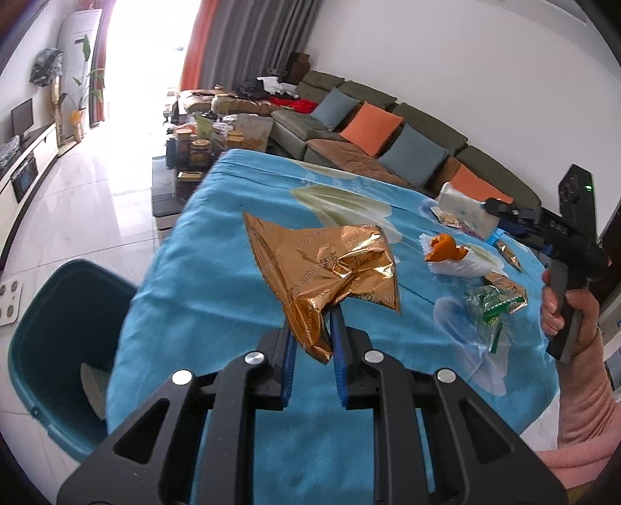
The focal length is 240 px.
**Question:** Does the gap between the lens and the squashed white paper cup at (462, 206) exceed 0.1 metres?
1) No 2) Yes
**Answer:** 2

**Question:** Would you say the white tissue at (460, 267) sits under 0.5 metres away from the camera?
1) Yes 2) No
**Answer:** 1

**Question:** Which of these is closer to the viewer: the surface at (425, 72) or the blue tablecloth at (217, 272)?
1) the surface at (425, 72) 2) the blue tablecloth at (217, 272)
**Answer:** 2

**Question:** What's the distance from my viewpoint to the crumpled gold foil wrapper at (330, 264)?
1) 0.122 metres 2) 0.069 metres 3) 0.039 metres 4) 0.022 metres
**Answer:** 1

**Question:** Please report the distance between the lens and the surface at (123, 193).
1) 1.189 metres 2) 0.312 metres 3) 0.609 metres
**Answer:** 1

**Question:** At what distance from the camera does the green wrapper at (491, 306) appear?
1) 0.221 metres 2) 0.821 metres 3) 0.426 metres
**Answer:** 1

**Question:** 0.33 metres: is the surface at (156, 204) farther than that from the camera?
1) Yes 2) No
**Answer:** 1

